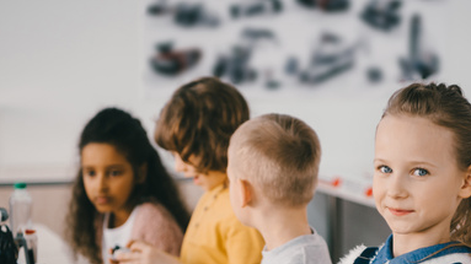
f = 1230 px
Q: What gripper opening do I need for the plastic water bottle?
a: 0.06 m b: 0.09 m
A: a
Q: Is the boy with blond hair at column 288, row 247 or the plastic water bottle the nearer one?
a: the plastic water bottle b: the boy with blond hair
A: b
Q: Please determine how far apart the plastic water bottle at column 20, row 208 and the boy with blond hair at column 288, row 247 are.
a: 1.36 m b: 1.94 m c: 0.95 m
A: c
